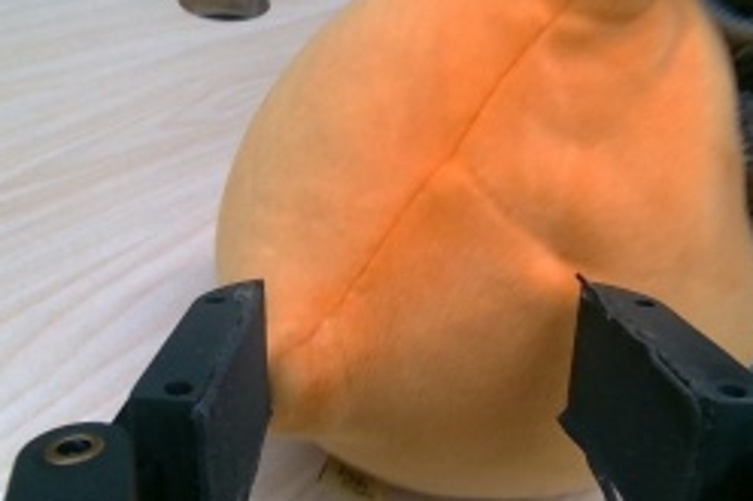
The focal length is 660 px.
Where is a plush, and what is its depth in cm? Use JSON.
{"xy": [490, 150], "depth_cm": 12.2}
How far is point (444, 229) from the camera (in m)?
0.124
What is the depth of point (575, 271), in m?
0.113
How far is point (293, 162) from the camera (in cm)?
13.3
